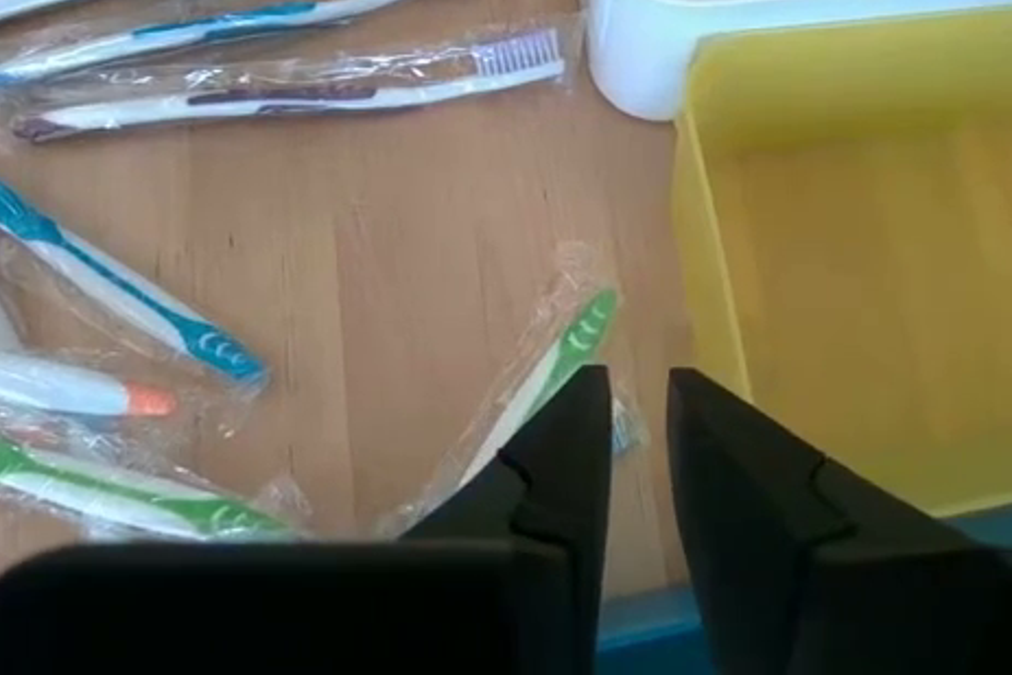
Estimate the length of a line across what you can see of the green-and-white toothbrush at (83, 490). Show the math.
Physical span ~ 1.4 cm
Opposite edges: (78, 511), (92, 461)
Apparent span = sqrt((92 - 78)**2 + (511 - 461)**2) = 52 px
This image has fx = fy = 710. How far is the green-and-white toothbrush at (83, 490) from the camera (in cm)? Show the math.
Depth = focal length * physical span / apparent span = 710 * 1.4 / 52 = 19.1 cm
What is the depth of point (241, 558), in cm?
3.5
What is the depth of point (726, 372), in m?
0.184
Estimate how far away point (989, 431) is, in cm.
23.3
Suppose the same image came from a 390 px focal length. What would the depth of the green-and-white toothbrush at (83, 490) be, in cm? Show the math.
Depth = focal length * physical span / apparent span = 390 * 1.4 / 52 = 10.5 cm
